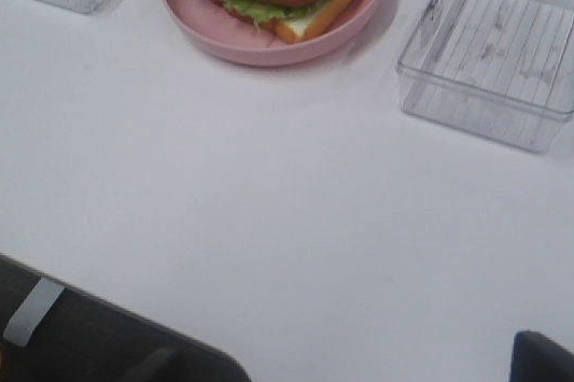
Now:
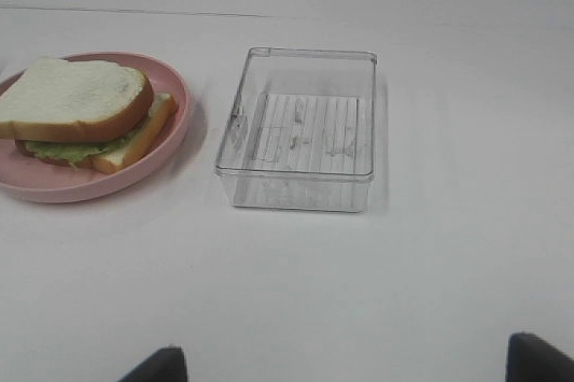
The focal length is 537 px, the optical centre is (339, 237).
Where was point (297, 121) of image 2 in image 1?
[497, 25]
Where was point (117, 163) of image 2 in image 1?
[299, 33]
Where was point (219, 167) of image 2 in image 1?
[400, 63]
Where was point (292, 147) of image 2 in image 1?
[483, 57]
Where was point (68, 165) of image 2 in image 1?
[252, 23]
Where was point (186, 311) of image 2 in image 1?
[329, 207]
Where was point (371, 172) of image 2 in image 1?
[570, 112]
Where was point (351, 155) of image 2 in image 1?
[549, 82]
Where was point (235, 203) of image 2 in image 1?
[404, 107]
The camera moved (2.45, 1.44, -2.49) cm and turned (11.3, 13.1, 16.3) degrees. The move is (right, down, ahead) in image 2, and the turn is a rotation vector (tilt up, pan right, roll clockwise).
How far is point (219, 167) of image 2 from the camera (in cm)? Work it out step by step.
Match in image 1: (400, 63)
Lens distortion: small
With the camera's turn undone = (400, 63) rotated by (-11.3, -13.1, -16.3) degrees = (243, 180)
Parallax in x = 243 - 219 = 24 px
Pixels from centre = 243 - 339 = -96 px
Depth = (focal length × move right - pixels from centre × move ahead) / parallax = (537 × 2.45 - (-96) × (-2.49)) / 24 = (1315.65 - 239.04) / 24 = 1076.61 / 24 = 44.9 cm
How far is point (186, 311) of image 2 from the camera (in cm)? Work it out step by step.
Match in image 1: (329, 207)
Lens distortion: small
With the camera's turn undone = (329, 207) rotated by (-11.3, -13.1, -16.3) degrees = (211, 335)
Parallax in x = 211 - 186 = 25 px
Pixels from centre = 211 - 339 = -128 px
Depth = (focal length × move right - pixels from centre × move ahead) / parallax = (537 × 2.45 - (-128) × (-2.49)) / 25 = (1315.65 - 318.72) / 25 = 996.93 / 25 = 39.9 cm
